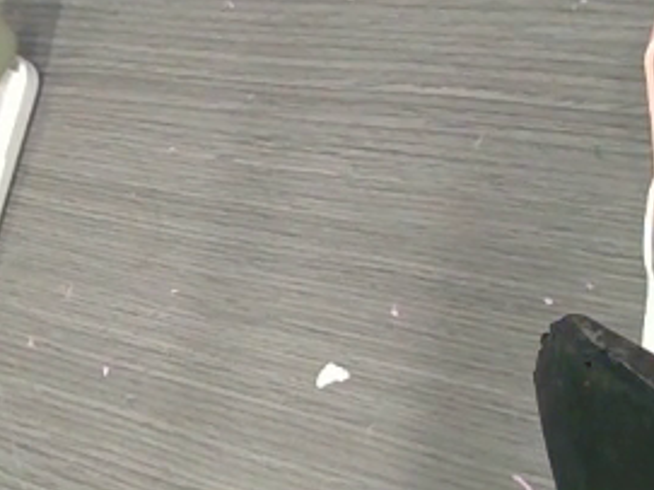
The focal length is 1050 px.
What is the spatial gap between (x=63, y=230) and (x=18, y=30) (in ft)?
0.280

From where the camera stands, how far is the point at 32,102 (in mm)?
378

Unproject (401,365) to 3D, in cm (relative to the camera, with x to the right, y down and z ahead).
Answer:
(2.1, 3.5, 30.6)

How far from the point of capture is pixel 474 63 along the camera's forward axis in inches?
12.29

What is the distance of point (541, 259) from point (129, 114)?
0.153 metres

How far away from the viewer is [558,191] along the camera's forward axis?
0.970ft

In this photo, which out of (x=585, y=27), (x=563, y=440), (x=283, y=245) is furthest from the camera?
(x=283, y=245)

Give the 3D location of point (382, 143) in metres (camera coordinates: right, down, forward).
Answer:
(0.016, -0.031, 0.320)

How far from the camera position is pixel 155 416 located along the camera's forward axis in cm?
33.7

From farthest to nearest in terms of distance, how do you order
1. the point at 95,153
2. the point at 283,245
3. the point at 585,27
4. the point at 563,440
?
the point at 95,153, the point at 283,245, the point at 585,27, the point at 563,440

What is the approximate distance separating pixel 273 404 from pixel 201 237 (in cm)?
6.0

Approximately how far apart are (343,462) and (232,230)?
0.082 meters

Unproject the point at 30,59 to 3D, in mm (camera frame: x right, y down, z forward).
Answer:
(-112, -70, 385)

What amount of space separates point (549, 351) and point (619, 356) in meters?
0.024

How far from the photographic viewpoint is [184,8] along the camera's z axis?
35.9cm

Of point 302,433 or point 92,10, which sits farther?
point 92,10

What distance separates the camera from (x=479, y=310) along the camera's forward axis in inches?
11.77

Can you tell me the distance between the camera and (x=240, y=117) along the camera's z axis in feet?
1.124

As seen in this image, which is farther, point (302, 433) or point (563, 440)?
point (302, 433)

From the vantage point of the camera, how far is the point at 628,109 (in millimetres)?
291

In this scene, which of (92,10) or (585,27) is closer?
(585,27)

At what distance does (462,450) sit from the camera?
0.966 ft
